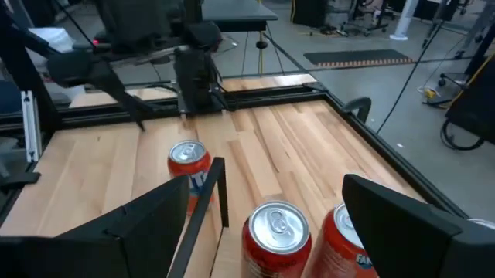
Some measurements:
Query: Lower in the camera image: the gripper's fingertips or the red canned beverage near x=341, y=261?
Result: the red canned beverage near x=341, y=261
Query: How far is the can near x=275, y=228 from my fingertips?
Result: roughly 5.1 inches
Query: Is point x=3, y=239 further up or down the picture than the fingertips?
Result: down
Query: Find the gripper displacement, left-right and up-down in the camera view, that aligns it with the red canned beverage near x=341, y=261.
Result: right: 3.0 inches, down: 4.9 inches
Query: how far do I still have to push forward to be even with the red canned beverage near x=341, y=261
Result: roughly 3.0 inches
